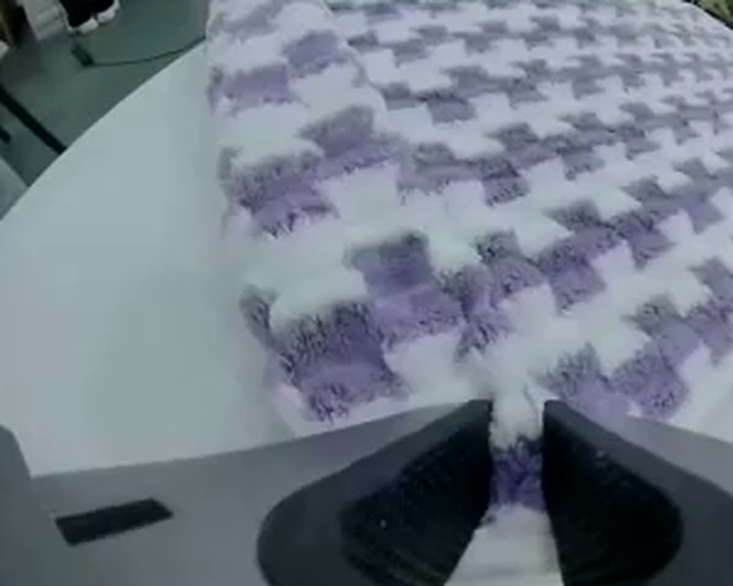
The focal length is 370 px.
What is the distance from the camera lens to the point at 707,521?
0.043 meters

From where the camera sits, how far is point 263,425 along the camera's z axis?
142 mm

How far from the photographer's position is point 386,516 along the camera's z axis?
79 millimetres

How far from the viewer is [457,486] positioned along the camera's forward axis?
10.1 cm

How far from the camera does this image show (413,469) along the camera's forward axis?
86 mm

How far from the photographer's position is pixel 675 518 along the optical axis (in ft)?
0.162

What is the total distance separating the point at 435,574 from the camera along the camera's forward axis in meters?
0.097
